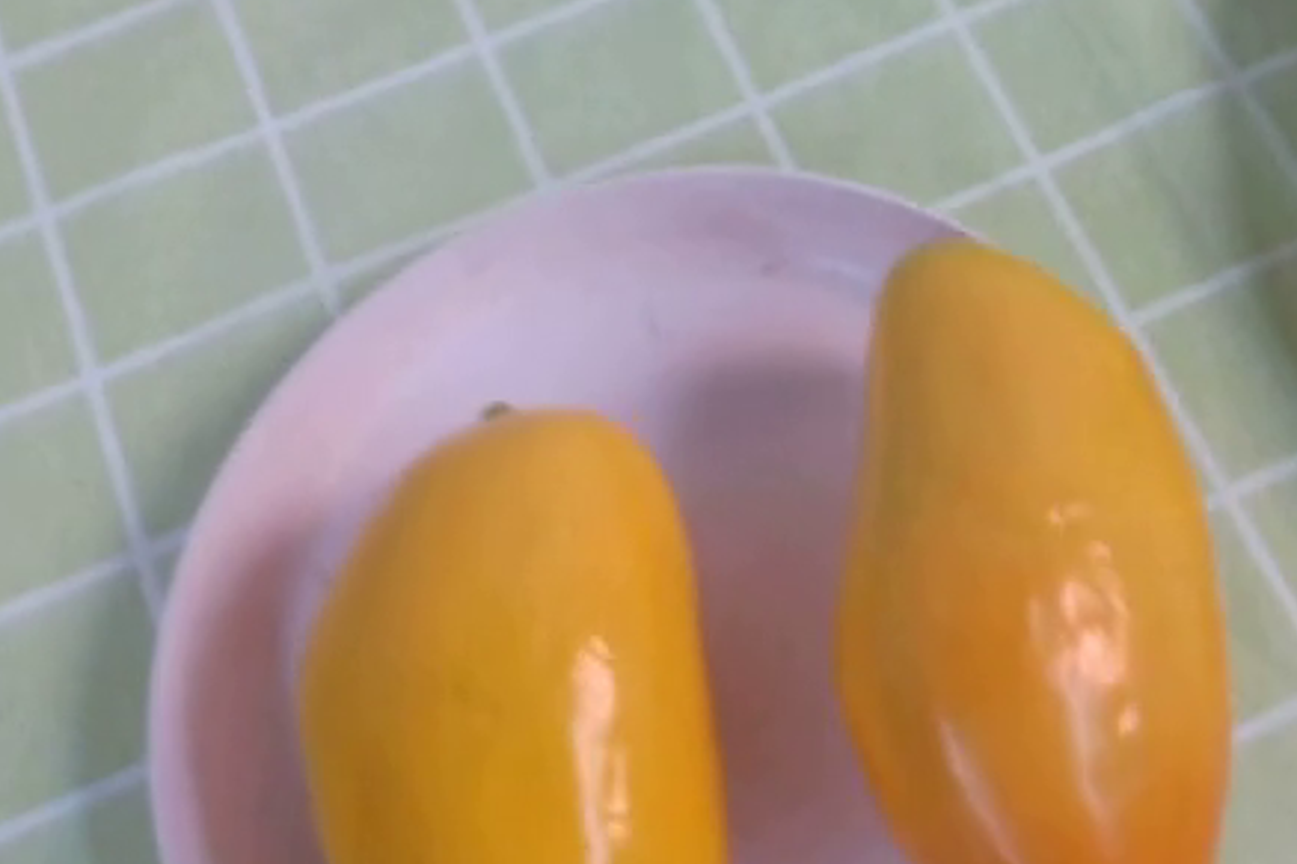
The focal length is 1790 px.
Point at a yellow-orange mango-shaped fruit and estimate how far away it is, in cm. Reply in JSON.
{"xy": [1031, 636], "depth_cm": 26.0}
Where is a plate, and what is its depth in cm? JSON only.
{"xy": [695, 304], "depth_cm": 36.3}
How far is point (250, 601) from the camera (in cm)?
33.1
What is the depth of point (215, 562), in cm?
32.7
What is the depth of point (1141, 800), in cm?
25.2
